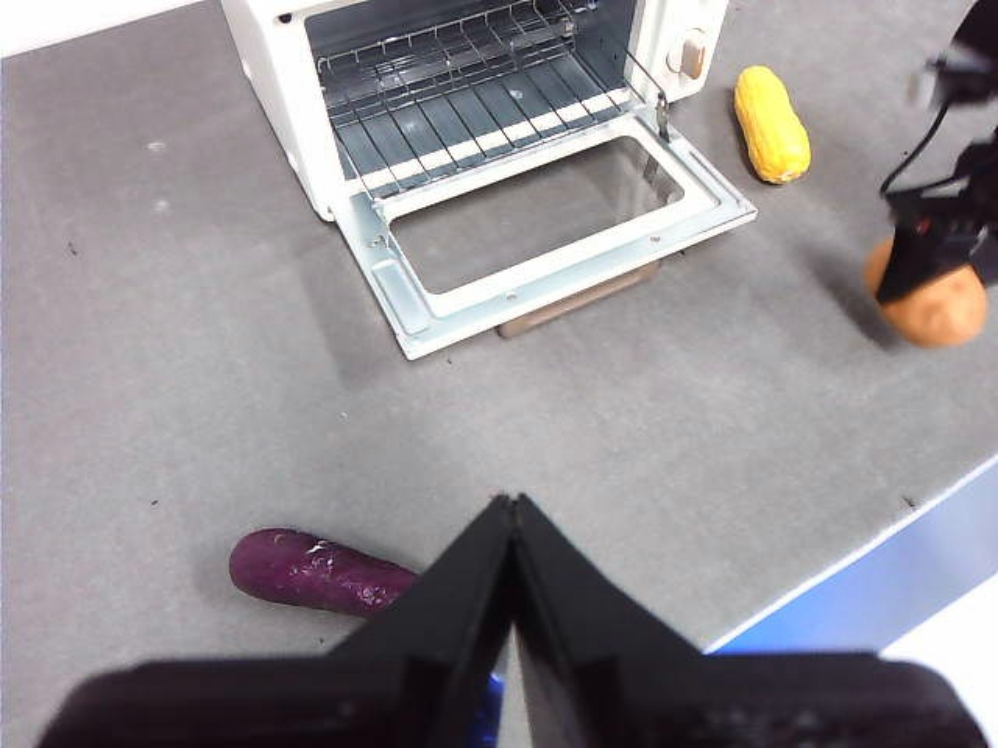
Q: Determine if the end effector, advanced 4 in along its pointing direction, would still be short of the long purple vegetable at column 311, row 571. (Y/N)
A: Y
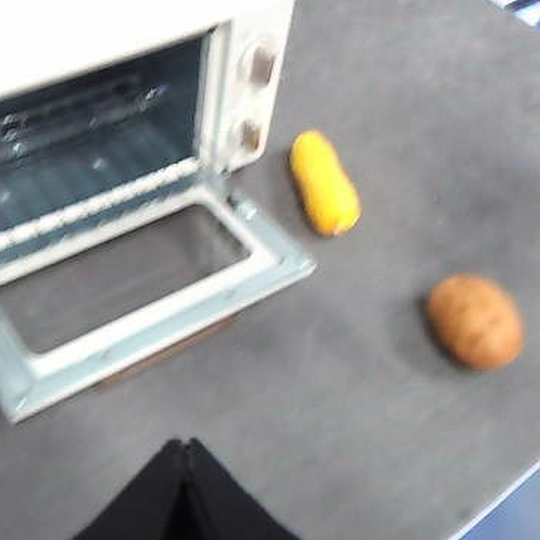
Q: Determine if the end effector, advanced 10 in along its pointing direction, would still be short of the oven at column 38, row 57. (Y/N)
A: Y
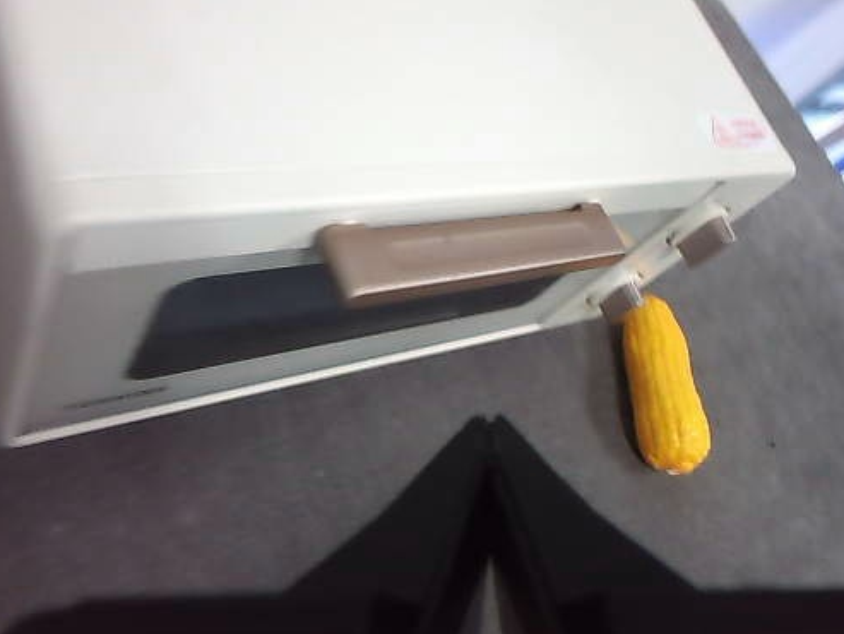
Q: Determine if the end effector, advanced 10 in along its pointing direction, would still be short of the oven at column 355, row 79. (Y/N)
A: N
